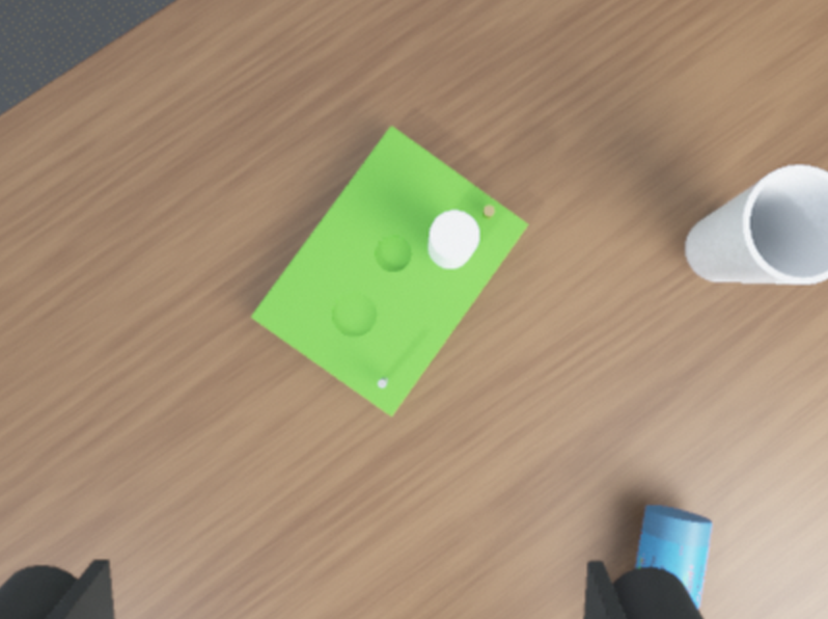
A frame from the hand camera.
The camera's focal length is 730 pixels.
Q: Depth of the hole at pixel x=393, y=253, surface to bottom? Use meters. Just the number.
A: 0.005
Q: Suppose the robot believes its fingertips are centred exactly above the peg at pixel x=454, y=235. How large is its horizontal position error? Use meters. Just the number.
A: 0.107
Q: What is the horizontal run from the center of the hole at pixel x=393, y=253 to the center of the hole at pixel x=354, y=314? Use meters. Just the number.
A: 0.047
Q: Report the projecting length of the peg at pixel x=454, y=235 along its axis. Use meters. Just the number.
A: 0.055
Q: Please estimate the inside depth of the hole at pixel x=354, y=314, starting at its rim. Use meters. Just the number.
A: 0.003
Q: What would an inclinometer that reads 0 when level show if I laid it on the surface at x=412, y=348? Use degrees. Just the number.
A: 0
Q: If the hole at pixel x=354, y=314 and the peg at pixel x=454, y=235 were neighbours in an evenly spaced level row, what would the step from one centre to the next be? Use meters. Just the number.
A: 0.077
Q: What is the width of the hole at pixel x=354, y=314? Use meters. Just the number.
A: 0.029
